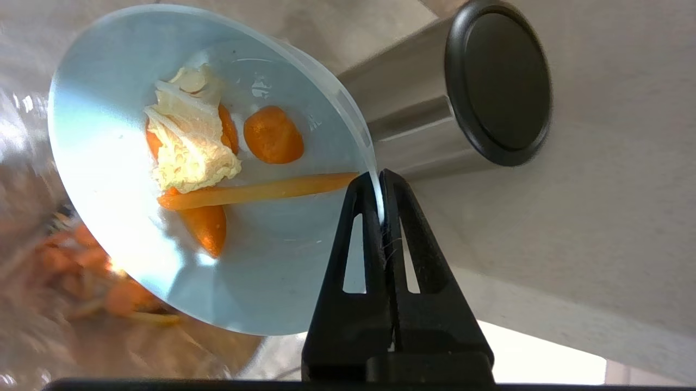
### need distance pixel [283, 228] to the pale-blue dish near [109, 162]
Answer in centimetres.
approx. 7.8 cm

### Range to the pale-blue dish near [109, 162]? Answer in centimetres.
approx. 14.1 cm

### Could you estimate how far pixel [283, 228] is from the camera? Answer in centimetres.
approx. 17.2 cm

